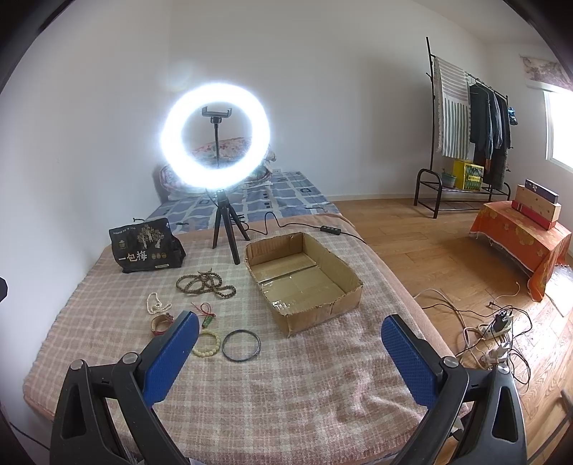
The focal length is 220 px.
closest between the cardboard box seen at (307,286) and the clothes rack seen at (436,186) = cardboard box
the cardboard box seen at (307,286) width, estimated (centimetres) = 18
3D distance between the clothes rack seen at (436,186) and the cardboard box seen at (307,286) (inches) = 71
